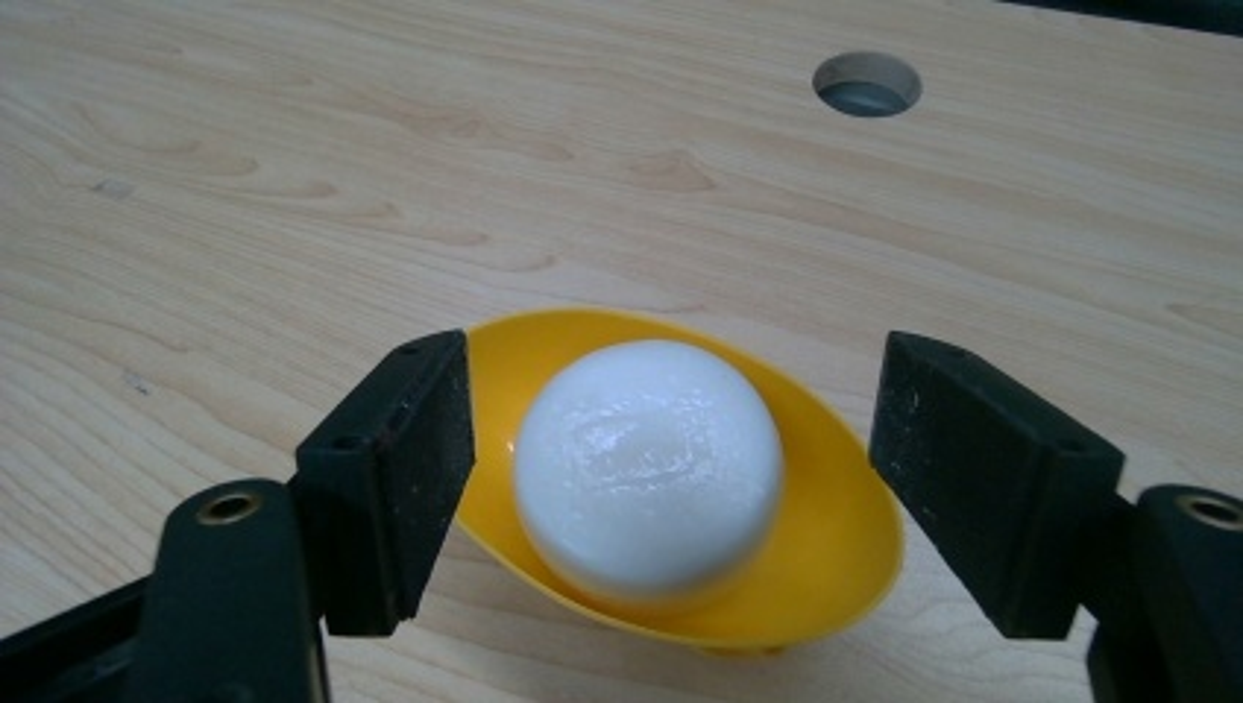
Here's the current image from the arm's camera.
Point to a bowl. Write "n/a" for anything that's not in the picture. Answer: <842, 552>
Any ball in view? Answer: Yes
